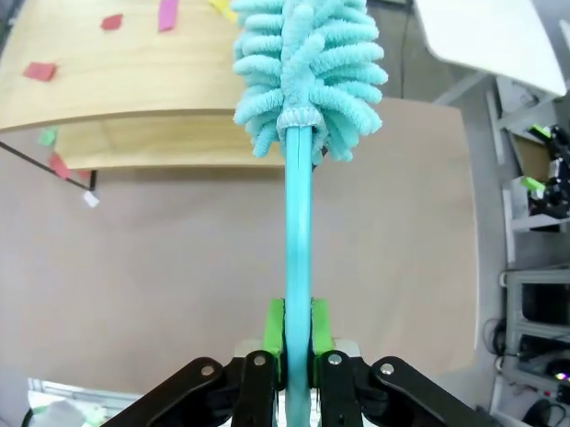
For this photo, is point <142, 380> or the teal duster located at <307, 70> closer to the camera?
Measured from the camera, the closer of point <142, 380> and the teal duster located at <307, 70> is the teal duster located at <307, 70>.
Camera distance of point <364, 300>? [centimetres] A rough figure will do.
Point <364, 300> is at a depth of 62 centimetres.
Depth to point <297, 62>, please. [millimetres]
The camera is separated from point <297, 62> by 113 millimetres.
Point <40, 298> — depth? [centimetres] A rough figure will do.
Point <40, 298> appears at a camera distance of 53 centimetres.
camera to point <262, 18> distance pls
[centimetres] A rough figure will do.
From where the picture was taken, point <262, 18> is about 12 centimetres away.
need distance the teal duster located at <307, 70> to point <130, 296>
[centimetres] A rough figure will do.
The 3D distance between the teal duster located at <307, 70> and point <130, 296> comes to 57 centimetres.
